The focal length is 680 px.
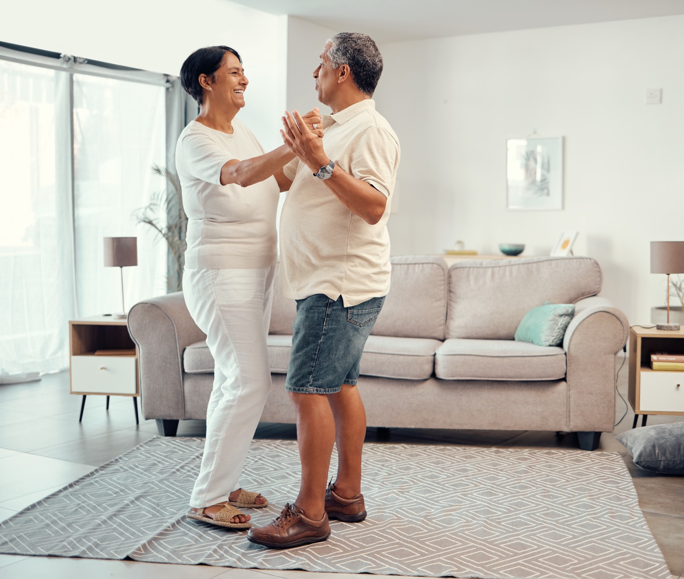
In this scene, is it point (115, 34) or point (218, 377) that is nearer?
point (218, 377)

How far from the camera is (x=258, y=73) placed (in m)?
5.91

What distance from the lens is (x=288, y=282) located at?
204 centimetres

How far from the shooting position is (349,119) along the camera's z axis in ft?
6.54

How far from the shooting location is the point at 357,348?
2.09 m

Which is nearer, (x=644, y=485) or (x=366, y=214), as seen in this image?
(x=366, y=214)

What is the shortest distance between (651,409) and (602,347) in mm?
494

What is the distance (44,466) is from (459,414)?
1.82 metres

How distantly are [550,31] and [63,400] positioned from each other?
495 cm

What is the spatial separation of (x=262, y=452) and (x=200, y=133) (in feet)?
4.98

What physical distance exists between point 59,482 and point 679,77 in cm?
551

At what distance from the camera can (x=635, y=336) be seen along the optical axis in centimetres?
332

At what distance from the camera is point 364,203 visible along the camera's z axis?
6.07 feet

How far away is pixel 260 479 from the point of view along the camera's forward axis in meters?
2.68

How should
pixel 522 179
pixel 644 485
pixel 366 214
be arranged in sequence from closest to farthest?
1. pixel 366 214
2. pixel 644 485
3. pixel 522 179

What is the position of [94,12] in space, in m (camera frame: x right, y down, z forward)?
(-1.85, -2.07, 5.12)

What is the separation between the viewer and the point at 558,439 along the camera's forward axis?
331 centimetres

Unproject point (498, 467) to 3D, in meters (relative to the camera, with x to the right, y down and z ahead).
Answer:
(0.65, 0.74, 2.84)

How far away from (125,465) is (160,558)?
0.92 metres

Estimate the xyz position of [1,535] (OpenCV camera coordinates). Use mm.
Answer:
(-1076, 777, 2168)

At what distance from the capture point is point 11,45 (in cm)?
462

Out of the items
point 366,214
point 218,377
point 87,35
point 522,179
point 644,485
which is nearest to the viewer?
point 366,214

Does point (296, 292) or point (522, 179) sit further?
point (522, 179)
